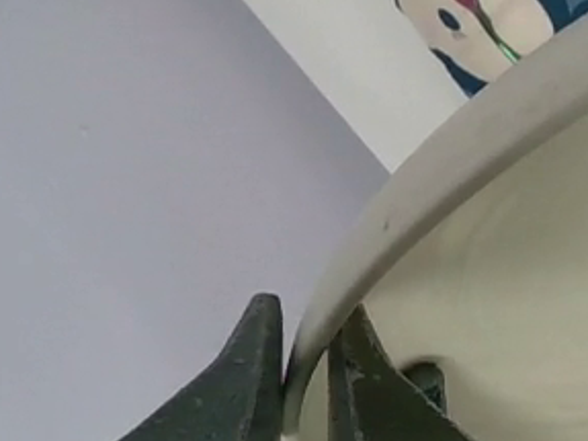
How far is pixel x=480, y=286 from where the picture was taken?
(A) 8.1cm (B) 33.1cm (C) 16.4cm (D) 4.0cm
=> C
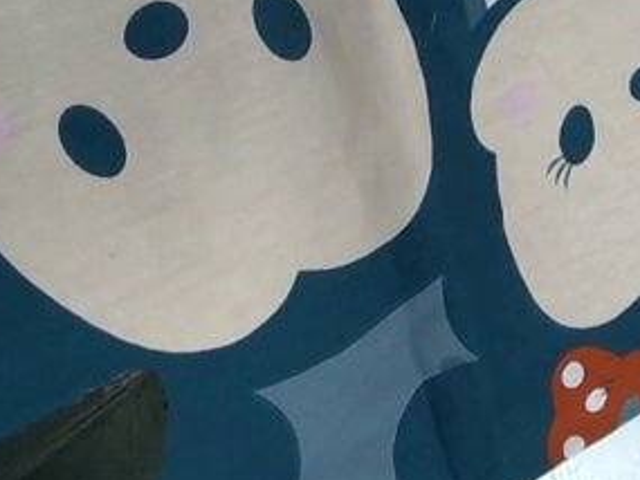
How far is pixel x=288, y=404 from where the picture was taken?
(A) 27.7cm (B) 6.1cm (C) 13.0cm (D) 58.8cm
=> A
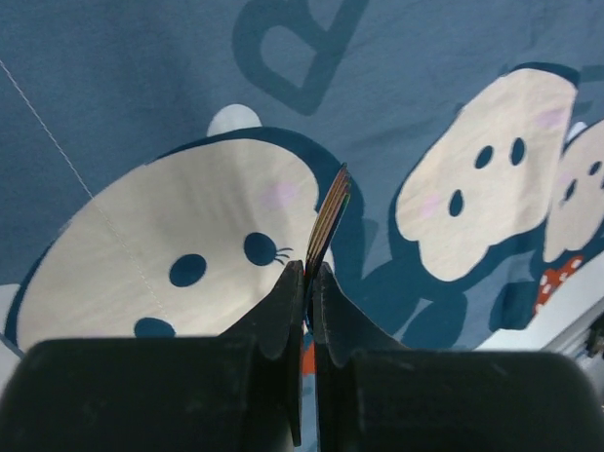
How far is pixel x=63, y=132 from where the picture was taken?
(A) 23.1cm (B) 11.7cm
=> B
